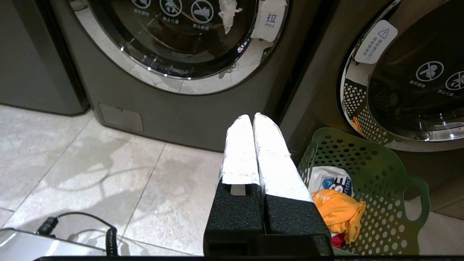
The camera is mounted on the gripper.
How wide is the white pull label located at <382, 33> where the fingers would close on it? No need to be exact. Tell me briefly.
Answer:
55 mm, roughly.
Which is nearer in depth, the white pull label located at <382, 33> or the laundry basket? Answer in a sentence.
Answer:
Pretty sure it's the white pull label.
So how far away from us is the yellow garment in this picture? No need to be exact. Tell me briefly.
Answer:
Roughly 738 mm from the viewpoint.
